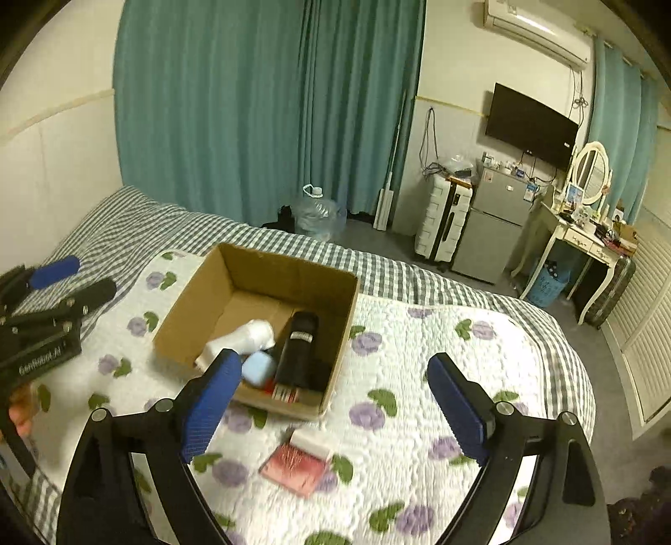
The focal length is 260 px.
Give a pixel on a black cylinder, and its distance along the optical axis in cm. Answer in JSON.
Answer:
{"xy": [297, 348], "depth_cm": 32.3}

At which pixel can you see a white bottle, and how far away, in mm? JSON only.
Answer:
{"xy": [243, 337], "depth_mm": 334}

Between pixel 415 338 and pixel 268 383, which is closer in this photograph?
pixel 268 383

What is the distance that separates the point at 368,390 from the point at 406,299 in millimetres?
189

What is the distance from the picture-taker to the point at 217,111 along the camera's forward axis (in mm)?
1076

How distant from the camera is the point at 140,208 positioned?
68.8cm

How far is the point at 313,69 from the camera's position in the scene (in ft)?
5.19

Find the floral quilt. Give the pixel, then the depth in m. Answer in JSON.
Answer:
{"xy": [419, 356], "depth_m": 0.366}

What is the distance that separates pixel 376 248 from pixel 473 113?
1.32 m

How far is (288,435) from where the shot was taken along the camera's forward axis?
29.5 centimetres

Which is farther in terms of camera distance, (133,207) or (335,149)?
(335,149)

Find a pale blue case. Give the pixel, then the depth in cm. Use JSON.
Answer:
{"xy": [259, 366], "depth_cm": 33.6}

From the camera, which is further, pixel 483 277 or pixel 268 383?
pixel 483 277

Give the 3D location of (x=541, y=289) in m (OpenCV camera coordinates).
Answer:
(1.507, 0.052, 1.439)

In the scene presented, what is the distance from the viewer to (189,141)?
3.393 ft

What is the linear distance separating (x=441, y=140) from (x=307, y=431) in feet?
6.56

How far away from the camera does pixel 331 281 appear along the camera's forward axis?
0.36 meters

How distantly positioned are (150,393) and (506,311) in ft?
2.16

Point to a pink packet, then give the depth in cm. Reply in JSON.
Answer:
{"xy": [299, 463], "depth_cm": 25.8}

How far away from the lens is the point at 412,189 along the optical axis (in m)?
1.93

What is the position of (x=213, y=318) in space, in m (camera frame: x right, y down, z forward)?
(-0.196, 0.060, 0.383)

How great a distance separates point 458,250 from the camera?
1.65 metres
